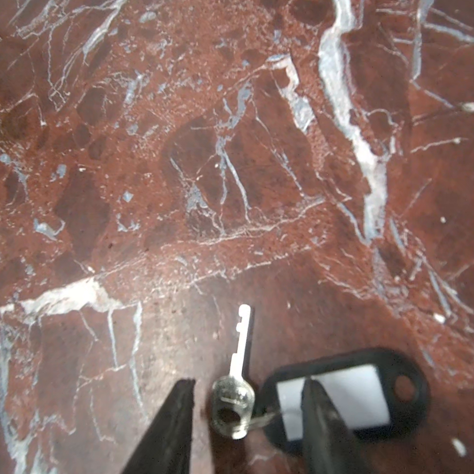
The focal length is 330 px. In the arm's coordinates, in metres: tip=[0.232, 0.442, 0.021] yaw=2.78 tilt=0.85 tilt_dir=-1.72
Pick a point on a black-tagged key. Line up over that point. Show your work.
Black-tagged key: pixel (232, 406)
Where the gripper would land: (246, 391)
Error right in the image ~ -0.004 m
Error up in the image ~ -0.004 m
Image right, in the arm's axes = (cos(yaw), sin(yaw)) = (cos(2.78), sin(2.78)) = (-0.935, 0.354)
Image up, in the arm's axes = (-sin(yaw), cos(yaw)) = (-0.354, -0.935)
Move = error right * image right + error up * image up = -0.004 * (-0.935, 0.354) + (-0.004) * (-0.354, -0.935) = (0.005, 0.002) m
Goal = tip + move = (0.232, 0.442) + (0.005, 0.002) = (0.237, 0.444) m
Length of the move = sqrt(0.005**2 + 0.002**2) = 0.005 m
Lined up before moving (within 0.02 m)? 0.005 < 0.02, so yes
